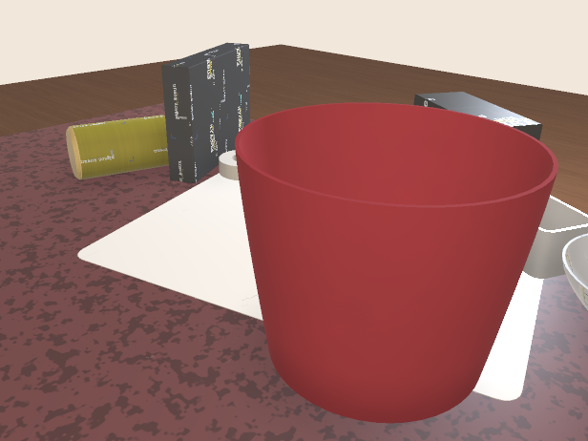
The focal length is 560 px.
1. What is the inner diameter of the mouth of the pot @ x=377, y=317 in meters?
Around 0.19 meters.
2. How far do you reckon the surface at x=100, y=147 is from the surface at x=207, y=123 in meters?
Around 0.13 meters.
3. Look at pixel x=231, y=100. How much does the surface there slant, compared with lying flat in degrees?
Around 90°.
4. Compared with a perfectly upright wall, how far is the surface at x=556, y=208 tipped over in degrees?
Around 0°.
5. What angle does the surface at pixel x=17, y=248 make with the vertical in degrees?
Around 90°.
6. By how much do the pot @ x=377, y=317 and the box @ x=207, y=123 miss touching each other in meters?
Around 0.25 meters.
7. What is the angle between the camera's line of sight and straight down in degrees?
Around 63°.
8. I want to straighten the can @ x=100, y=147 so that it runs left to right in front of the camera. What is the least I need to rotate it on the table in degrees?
Around 29°.
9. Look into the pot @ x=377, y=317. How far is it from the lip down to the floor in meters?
Around 0.15 meters.
